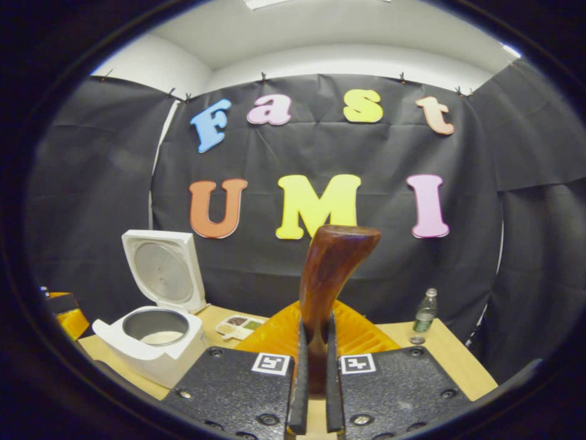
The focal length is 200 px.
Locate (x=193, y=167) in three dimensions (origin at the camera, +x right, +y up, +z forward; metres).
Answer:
(-0.511, 0.297, 0.875)

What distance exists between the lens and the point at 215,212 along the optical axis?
33.47 inches

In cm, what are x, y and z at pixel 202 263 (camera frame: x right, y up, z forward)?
(-43.2, -22.8, 84.2)

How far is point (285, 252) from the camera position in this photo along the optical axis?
79.9 centimetres

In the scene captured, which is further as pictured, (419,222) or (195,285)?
(419,222)

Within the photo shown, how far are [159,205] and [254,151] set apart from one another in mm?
596

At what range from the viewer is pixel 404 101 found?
2.232 ft

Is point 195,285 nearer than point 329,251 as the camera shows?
No

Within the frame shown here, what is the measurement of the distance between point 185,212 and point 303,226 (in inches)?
22.65

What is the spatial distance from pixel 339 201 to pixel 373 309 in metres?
0.54

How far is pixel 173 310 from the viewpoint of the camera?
1.338ft

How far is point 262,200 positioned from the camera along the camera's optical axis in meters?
0.83

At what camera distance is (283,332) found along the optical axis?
91 millimetres

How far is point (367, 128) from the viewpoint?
732 millimetres

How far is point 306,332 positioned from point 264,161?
0.83 meters

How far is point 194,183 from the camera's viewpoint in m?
0.87

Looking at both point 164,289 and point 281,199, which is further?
point 281,199
